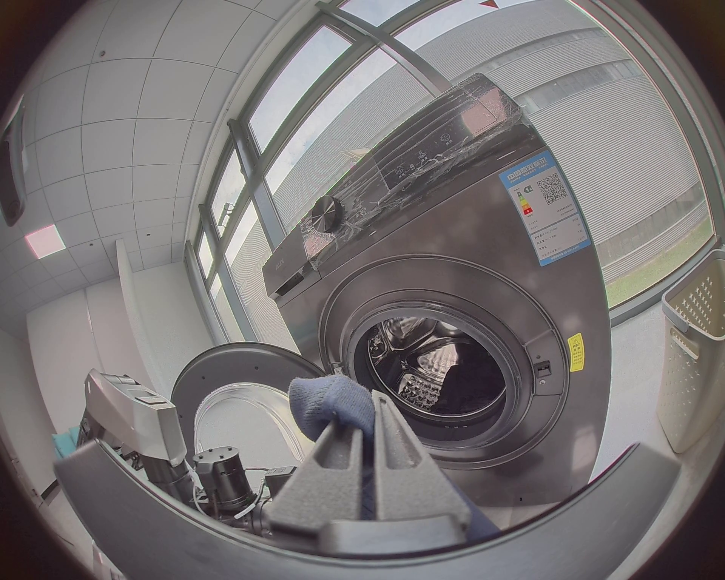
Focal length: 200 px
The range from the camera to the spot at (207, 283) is 308 cm.
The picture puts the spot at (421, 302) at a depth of 26 cm.
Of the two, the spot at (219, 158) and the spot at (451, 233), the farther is the spot at (219, 158).
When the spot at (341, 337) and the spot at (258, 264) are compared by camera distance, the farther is the spot at (258, 264).
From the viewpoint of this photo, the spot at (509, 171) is 16 cm away.
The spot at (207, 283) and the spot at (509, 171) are 423 cm apart.
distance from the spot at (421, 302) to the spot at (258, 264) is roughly 201 cm
